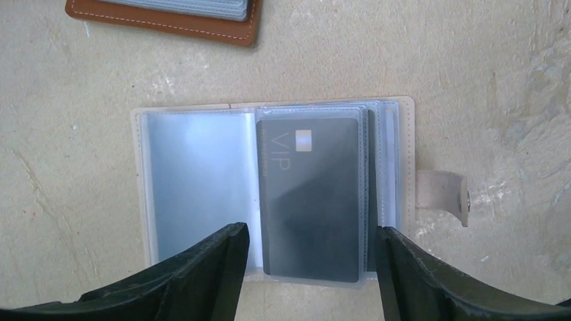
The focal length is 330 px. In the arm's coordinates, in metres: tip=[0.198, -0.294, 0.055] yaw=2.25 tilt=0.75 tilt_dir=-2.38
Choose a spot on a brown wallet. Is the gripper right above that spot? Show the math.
Brown wallet: at (236, 33)
Going straight down, the gripper lands at: (317, 219)
Error right in the picture ≈ -0.044 m
Error up in the picture ≈ 0.098 m
Picture right, in the arm's axes = (cos(yaw), sin(yaw)) = (cos(2.25), sin(2.25)) = (-0.628, 0.778)
Picture up, in the arm's axes = (-sin(yaw), cos(yaw)) = (-0.778, -0.628)
Move = error right × picture right + error up × picture up = -0.044 × (-0.628, 0.778) + 0.098 × (-0.778, -0.628) = (-0.049, -0.096) m
Target = tip + move = (0.198, -0.294) + (-0.049, -0.096) = (0.149, -0.390) m
Distance to move = √((-0.049)² + (-0.096)²) = 0.108 m
Lined up (within 0.02 m)? 0.108 ≥ 0.02, so no
